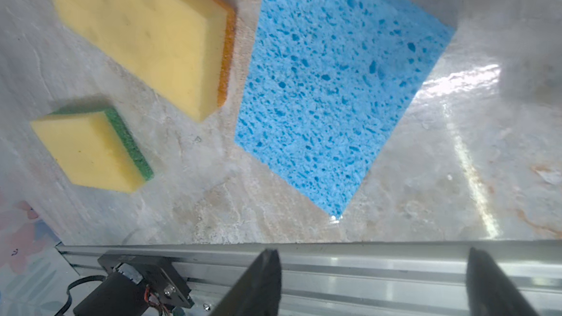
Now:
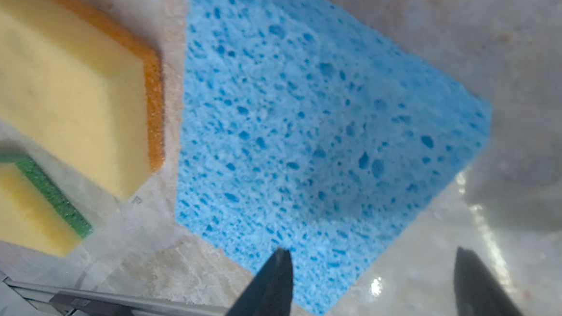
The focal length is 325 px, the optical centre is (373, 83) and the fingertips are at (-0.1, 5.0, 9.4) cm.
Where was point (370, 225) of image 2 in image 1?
[376, 120]
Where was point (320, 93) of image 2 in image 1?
[346, 19]
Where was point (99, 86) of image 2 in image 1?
[201, 24]
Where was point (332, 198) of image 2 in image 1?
[350, 101]
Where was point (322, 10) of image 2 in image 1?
out of view
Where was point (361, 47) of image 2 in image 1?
out of view
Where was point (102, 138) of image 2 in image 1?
[194, 66]
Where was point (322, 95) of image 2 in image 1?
[347, 21]
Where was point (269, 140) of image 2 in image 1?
[311, 59]
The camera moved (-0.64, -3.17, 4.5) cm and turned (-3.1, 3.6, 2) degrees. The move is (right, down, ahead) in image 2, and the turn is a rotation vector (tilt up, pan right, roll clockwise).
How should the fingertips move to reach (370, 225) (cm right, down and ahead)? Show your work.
Match in image 1: (376, 120)
Lens distortion: small
Without the rotation = (376, 120) rotated by (3.1, -3.6, -2) degrees = (357, 103)
Disparity in y = 103 - 225 = -122 px
Pixels from centre = 103 - 83 = 20 px
Depth = (focal length * move down - pixels from centre * move ahead) / disparity = (325 * (-3.17) - 20 * 4.5) / (-122) = (-1030.25 - 90) / (-122) = -1120.25 / (-122) = 9.2 cm
Right of the camera ≈ -0.1 cm
Down from the camera ≈ 3.8 cm
Offset = (right, down, depth) - fingertips = (-0.1, 3.8, 9.2) - (-0.1, 5.0, 9.4) = (0.0, -1.2, -0.2) cm
Between the fingers? maybe
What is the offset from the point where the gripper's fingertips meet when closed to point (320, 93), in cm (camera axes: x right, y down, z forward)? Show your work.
Match in image 1: (346, 19)
Lens distortion: small
Without the rotation = (346, 19) rotated by (3.1, -3.6, -2) degrees = (322, 1)
Disparity in y = 1 - 93 = -92 px
Pixels from centre = 1 - 83 = -82 px
Depth = (focal length * move down - pixels from centre * move ahead) / disparity = (325 * (-3.17) - (-82) * 4.5) / (-92) = (-1030.25 - (-369)) / (-92) = -661.25 / (-92) = 7.2 cm
Right of the camera = (x - centre x) * depth / focal length = (320 - 373) * 7.2 / 325 = -1.2 cm
Down from the camera = (y - centre y) * depth / focal length = (93 - 83) * 7.2 / 325 = 0.2 cm
Offset = (right, down, depth) - fingertips = (-1.2, 0.2, 7.2) - (-0.1, 5.0, 9.4) = (-1.1, -4.8, -2.2) cm
Between the fingers? no
